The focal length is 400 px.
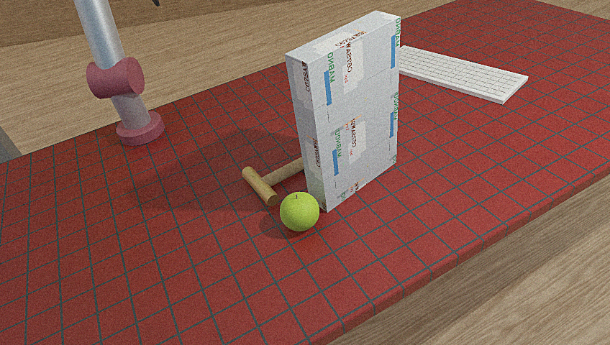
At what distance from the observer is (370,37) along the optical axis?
59.6 centimetres

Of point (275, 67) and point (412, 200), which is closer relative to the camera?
point (412, 200)

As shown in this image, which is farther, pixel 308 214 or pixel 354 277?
pixel 308 214

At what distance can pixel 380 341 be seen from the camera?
1.346 meters

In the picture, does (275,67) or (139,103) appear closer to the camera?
(139,103)

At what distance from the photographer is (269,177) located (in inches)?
31.20

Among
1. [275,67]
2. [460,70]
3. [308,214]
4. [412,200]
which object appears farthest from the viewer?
[275,67]

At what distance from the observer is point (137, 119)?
0.963 meters

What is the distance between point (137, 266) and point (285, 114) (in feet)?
1.637

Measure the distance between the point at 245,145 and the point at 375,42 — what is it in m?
0.424

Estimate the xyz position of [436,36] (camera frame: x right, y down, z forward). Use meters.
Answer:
(0.406, -0.420, 1.225)

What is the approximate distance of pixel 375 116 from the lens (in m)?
0.696

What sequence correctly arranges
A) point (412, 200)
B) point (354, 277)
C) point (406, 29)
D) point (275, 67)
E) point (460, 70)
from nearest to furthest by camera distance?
point (354, 277) < point (412, 200) < point (460, 70) < point (275, 67) < point (406, 29)

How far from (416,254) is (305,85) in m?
0.323

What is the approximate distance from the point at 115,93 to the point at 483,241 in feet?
2.681

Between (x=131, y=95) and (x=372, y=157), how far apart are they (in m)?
0.580

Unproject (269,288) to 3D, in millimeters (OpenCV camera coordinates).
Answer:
(-56, 184, 630)

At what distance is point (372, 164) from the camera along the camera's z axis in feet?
2.492

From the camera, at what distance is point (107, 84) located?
88.4 centimetres

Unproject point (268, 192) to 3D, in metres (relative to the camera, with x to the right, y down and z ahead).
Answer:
(-0.069, 0.038, 0.758)

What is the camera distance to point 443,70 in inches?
40.72

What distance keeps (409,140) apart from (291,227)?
34.9 centimetres

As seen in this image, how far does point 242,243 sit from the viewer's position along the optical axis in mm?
707
